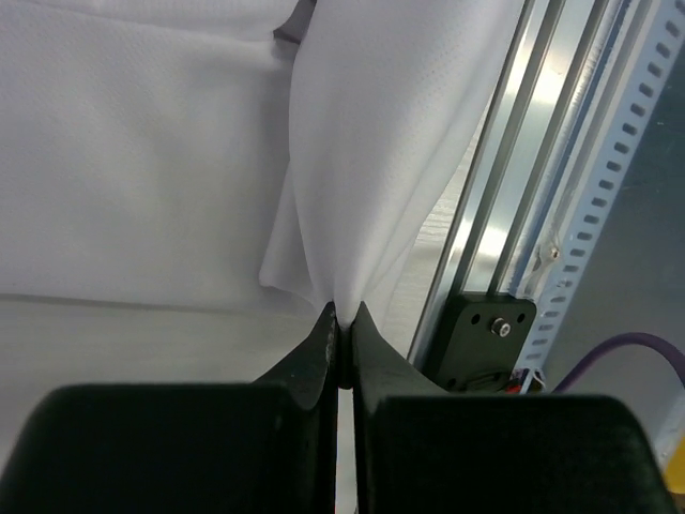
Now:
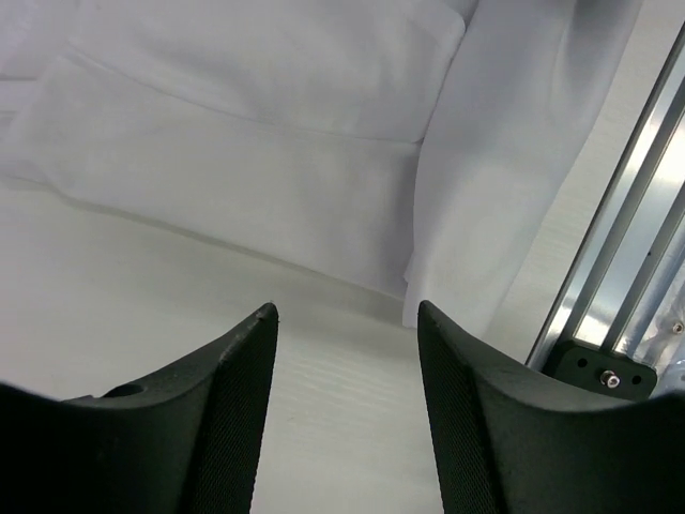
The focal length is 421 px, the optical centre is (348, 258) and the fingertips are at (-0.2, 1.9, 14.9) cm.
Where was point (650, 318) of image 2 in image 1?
[530, 250]
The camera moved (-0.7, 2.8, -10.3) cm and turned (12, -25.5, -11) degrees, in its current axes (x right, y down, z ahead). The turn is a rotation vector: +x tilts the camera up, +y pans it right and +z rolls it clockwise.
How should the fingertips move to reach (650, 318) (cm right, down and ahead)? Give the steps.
In image 1: (530, 250)
Lens distortion: small
Corrected for the turn = (530, 250) rotated by (-12, 25.5, 11) degrees = (829, 430)
Parallax in x = 829 - 650 = 179 px
Pixels from centre = 829 - 348 = 481 px
Depth = (focal length * move right - pixels from centre * move ahead) / parallax = (421 * (-0.7) - 481 * (-10.3)) / 179 = (-294.7 - (-4954.3)) / 179 = 4659.6 / 179 = 26.0 cm
Right of the camera ~ 18.9 cm
Down from the camera ~ 3.7 cm
Offset = (right, down, depth) - fingertips = (18.9, 3.7, 26.0) - (-0.2, 1.9, 14.9) = (19.1, 1.8, 11.1) cm
Between the fingers? no
